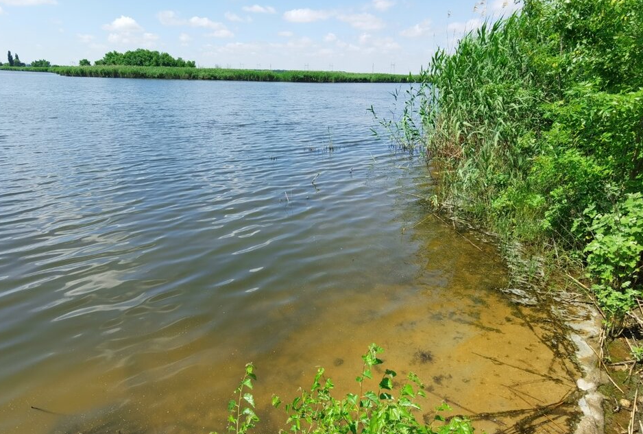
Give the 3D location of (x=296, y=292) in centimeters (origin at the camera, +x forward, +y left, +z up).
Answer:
(565, 37, -111)

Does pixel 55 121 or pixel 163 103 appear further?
pixel 163 103

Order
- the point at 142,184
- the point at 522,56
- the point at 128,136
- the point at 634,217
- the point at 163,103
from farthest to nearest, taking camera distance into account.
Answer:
the point at 163,103 > the point at 128,136 > the point at 142,184 > the point at 522,56 > the point at 634,217

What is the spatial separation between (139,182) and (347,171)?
611 centimetres

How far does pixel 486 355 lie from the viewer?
4.28 m

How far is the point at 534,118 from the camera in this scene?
7.84 meters

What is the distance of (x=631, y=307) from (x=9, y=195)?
38.6 ft

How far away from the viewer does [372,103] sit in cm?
3651

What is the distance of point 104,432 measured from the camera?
3.35m

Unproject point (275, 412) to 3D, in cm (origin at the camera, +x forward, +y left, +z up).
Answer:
(356, 43, -182)

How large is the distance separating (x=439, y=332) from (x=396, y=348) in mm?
643

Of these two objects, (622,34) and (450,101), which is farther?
(450,101)

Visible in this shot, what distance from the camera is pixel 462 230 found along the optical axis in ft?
25.8

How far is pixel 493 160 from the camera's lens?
8501 mm

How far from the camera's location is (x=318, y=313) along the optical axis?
16.9 ft

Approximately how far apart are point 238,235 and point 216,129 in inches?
511

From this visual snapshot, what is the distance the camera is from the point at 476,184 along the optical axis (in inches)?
342

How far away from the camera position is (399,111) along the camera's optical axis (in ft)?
96.4

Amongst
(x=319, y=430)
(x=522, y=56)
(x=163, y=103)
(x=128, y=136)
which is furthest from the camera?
(x=163, y=103)

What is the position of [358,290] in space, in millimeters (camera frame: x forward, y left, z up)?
(5731, -538, -1092)

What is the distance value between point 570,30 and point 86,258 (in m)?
8.34

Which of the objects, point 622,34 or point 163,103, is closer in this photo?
point 622,34

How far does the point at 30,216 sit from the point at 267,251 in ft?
16.6
